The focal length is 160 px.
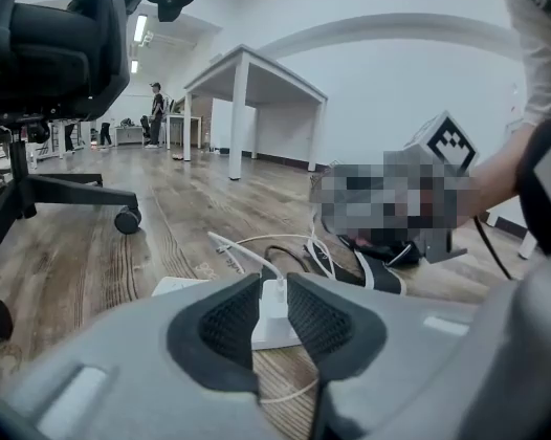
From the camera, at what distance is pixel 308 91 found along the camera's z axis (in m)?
1.011

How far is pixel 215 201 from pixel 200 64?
3.939m

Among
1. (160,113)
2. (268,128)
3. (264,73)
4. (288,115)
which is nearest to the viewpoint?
(264,73)

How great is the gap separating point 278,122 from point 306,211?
5.062 feet

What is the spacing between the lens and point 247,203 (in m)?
0.580

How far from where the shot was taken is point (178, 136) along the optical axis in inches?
152.92

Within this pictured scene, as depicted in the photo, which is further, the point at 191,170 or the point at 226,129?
the point at 226,129

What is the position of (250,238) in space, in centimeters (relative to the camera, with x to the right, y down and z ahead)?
(-5.9, 4.4, 37.8)

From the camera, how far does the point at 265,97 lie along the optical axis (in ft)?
4.420

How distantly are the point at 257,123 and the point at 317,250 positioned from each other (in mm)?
2072

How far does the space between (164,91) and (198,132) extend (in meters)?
3.424

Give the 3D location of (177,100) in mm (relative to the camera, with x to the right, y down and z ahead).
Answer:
(-2847, -3343, 3312)

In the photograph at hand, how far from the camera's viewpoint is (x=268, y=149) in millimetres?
1859

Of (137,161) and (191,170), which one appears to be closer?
(191,170)

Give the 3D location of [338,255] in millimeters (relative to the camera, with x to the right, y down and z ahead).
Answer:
(141, 81, 341)

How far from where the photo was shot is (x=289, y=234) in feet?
1.375

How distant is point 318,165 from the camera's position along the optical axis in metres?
1.488

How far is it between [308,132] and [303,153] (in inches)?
8.90

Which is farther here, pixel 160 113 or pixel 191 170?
pixel 160 113

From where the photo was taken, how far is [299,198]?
0.704 metres

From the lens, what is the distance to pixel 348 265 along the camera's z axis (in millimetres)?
307

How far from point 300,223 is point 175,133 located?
5198mm

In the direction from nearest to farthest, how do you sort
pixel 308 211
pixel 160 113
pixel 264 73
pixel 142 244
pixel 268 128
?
pixel 142 244, pixel 308 211, pixel 264 73, pixel 268 128, pixel 160 113
